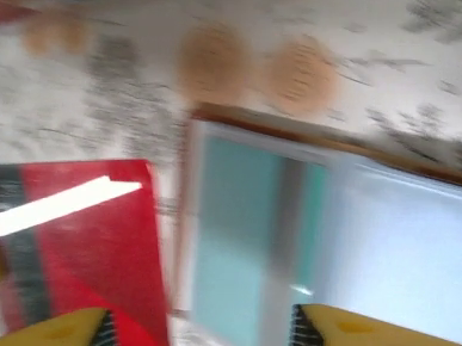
[INFO] the red card left/right of gripper: left
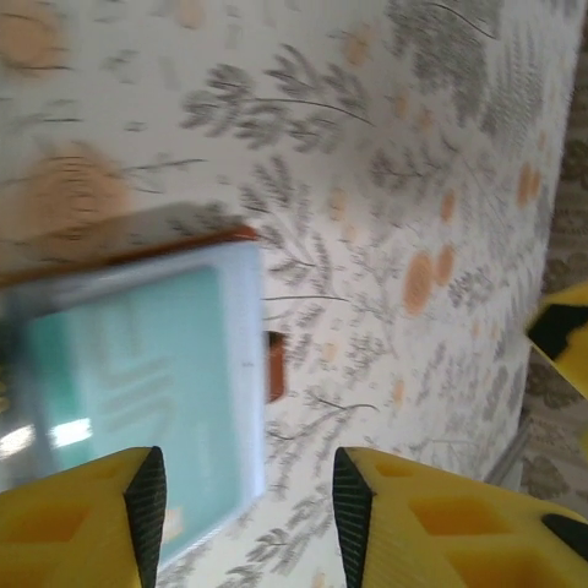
[INFO] the teal card located at (140, 392) left/right of gripper: left
